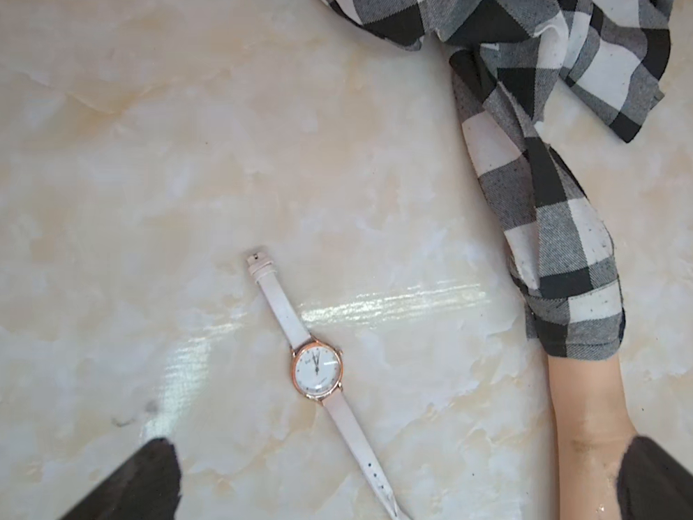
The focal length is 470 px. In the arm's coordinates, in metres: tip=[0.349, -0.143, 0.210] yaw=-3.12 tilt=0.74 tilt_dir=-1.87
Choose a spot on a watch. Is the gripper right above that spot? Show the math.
Watch: at (316, 361)
Going straight down, the gripper lands at: (319, 362)
Gap right in the picture ≈ -0.002 m
Gap up in the picture ≈ 0.001 m
Picture right, in the arm's axes = (cos(yaw), sin(yaw)) = (cos(-3.12), sin(-3.12)) = (-1.000, -0.022)
Picture up, in the arm's axes = (-sin(yaw), cos(yaw)) = (0.022, -1.000)
Move = gap right · picture right + gap up · picture up = -0.002 · (-1.000, -0.022) + 0.001 · (0.022, -1.000) = (0.002, -0.001) m
Target = tip + move = (0.349, -0.143) + (0.002, -0.001) = (0.351, -0.144) m
Length of the move = √(0.002² + (-0.001)²) = 0.002 m
Lined up (within 0.02 m)? 0.002 < 0.02, so yes
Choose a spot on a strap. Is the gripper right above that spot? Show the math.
Strap: at (335, 401)
Going straight down, the gripper lands at: (319, 362)
Gap right in the picture ≈ 0.010 m
Gap up in the picture ≈ -0.021 m
Picture right, in the arm's axes = (cos(yaw), sin(yaw)) = (cos(-3.12), sin(-3.12)) = (-1.000, -0.022)
Picture up, in the arm's axes = (-sin(yaw), cos(yaw)) = (0.022, -1.000)
Move = gap right · picture right + gap up · picture up = 0.010 · (-1.000, -0.022) + (-0.021) · (0.022, -1.000) = (-0.010, 0.021) m
Target = tip + move = (0.349, -0.143) + (-0.010, 0.021) = (0.339, -0.122) m
Length of the move = √((-0.010)² + 0.021²) = 0.023 m
Lined up (within 0.02 m)? 0.023 ≥ 0.02, so no
